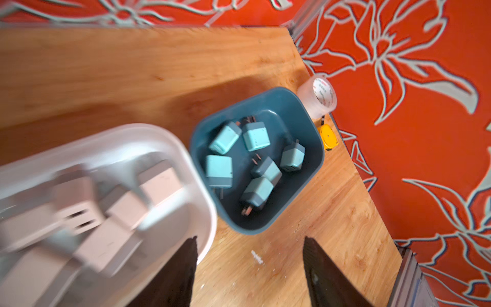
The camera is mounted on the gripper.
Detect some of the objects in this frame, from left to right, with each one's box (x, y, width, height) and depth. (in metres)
white plastic bin: [0, 124, 217, 183], 0.207 m
dark blue plastic bin: [189, 87, 135, 148], 0.382 m
clear tape roll: [297, 74, 40, 45], 0.444 m
yellow tape measure: [317, 124, 22, 26], 0.438 m

